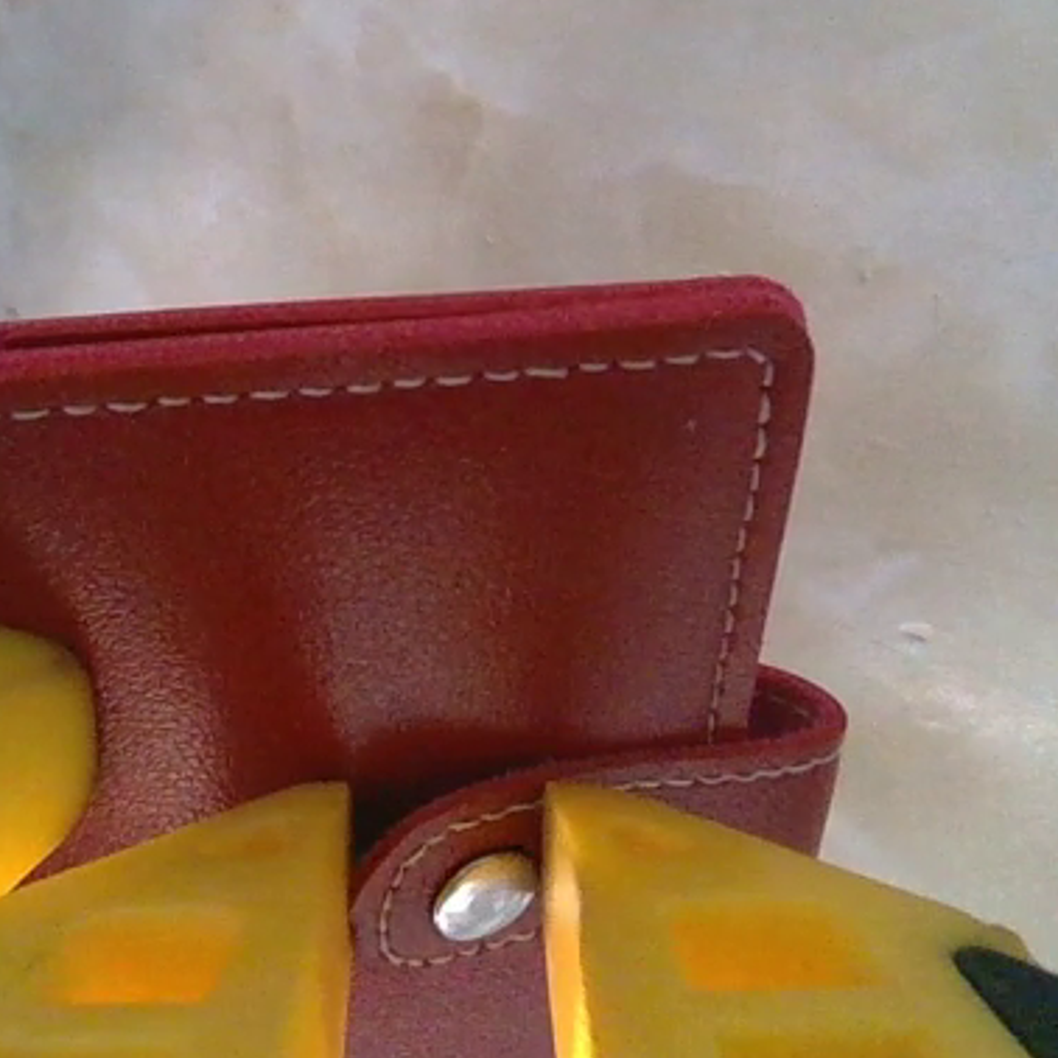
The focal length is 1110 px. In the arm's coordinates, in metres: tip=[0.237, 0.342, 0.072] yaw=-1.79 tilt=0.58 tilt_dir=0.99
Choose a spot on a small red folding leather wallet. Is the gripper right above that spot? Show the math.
Small red folding leather wallet: pixel (429, 549)
Going straight down, the gripper lands at: (453, 836)
Error right in the picture ≈ 0.002 m
Error up in the picture ≈ 0.029 m
Picture right, in the arm's axes = (cos(yaw), sin(yaw)) = (cos(-1.79), sin(-1.79)) = (-0.217, -0.976)
Picture up, in the arm's axes = (-sin(yaw), cos(yaw)) = (0.976, -0.217)
Move = error right × picture right + error up × picture up = 0.002 × (-0.217, -0.976) + 0.029 × (0.976, -0.217) = (0.028, -0.008) m
New position = tip + move = (0.237, 0.342) + (0.028, -0.008) = (0.265, 0.334) m
Length of the move = √(0.028² + (-0.008)²) = 0.029 m
Lined up (within 0.02 m)? 0.029 ≥ 0.02, so no
